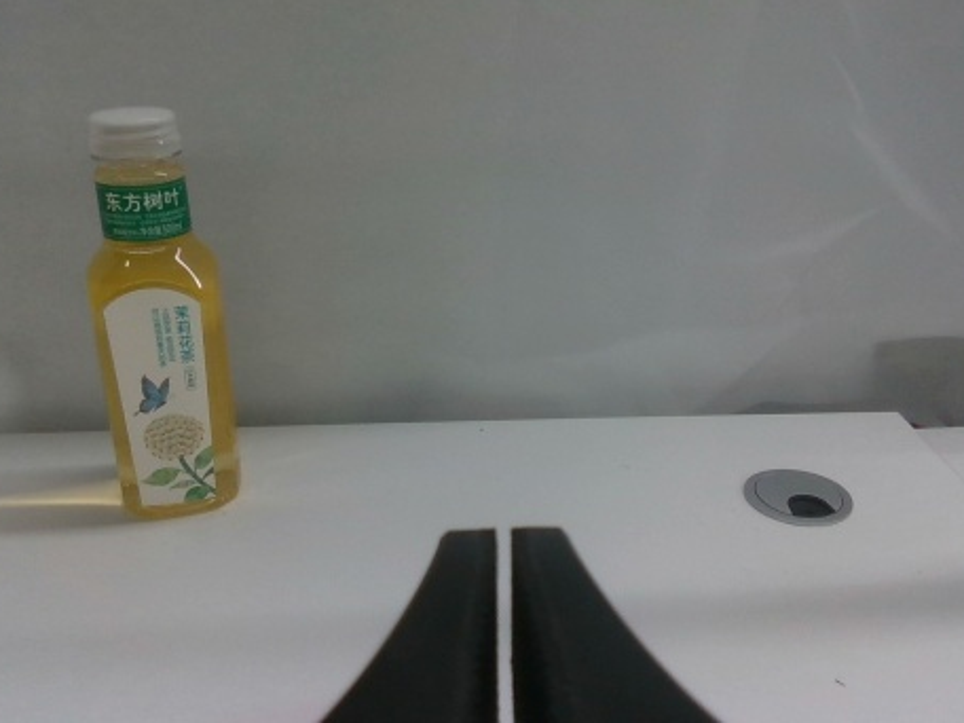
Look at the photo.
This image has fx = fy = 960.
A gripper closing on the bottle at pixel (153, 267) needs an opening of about 60 millimeters.
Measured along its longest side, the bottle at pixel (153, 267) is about 212 millimeters.
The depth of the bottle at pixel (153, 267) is 464 millimeters.
